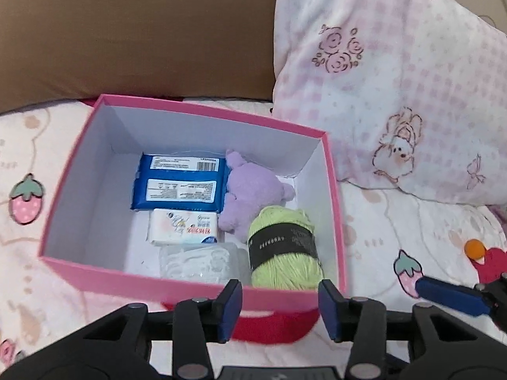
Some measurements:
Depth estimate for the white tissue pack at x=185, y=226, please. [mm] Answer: roughly 339 millimetres
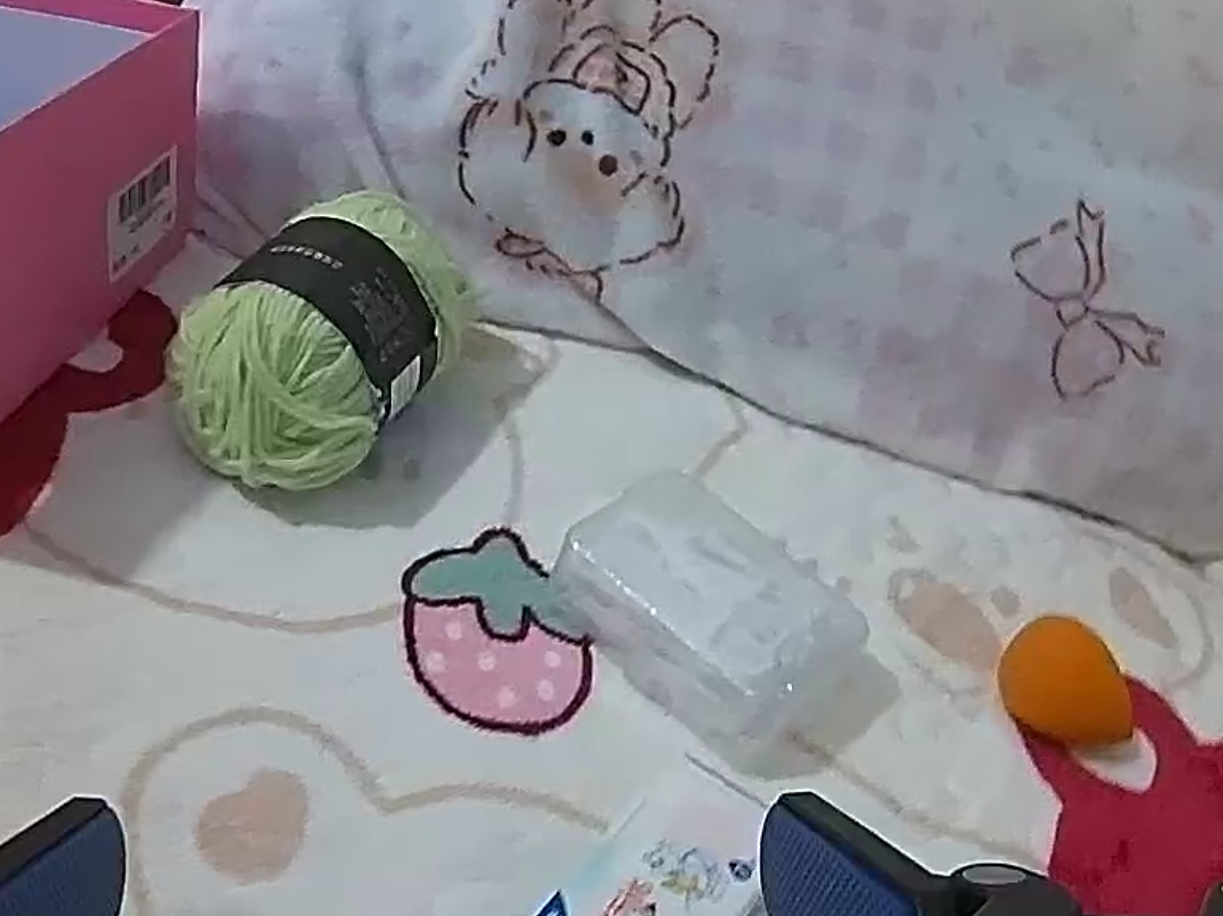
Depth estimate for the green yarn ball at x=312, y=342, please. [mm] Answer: roughly 365 millimetres
